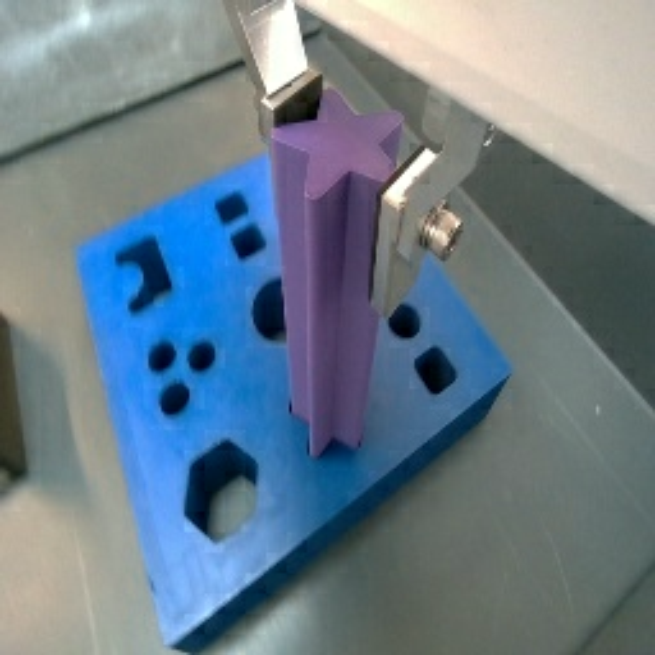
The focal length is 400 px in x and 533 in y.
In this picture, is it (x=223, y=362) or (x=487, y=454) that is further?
(x=487, y=454)

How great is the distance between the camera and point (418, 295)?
287mm

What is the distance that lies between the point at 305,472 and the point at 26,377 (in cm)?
24.4

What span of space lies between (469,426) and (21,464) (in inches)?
12.61

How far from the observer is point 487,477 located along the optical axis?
0.28m

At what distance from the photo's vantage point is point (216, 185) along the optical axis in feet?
1.11

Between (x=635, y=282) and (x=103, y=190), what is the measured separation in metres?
0.47

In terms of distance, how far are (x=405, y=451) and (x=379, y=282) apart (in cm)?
13.3

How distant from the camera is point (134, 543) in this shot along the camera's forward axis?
26.3cm

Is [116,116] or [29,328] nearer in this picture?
[29,328]

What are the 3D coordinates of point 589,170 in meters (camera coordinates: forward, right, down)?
(0.071, 0.049, -0.021)

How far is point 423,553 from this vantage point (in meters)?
0.26

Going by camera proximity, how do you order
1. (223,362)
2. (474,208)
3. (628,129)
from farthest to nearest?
1. (474,208)
2. (223,362)
3. (628,129)

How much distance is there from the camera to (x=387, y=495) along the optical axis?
0.27m

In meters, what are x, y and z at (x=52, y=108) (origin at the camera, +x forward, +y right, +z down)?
(0.437, -0.296, -0.182)

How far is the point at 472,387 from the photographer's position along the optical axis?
0.841 ft

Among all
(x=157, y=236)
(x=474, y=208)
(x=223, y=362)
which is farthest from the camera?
(x=474, y=208)

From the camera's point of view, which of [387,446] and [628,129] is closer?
[628,129]

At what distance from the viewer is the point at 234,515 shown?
0.889 ft

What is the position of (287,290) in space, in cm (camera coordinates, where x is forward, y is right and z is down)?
(16.4, -1.3, -1.1)

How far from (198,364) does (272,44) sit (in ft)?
0.62

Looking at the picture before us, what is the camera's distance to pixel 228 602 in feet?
0.68

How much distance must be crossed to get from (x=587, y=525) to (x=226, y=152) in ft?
1.33
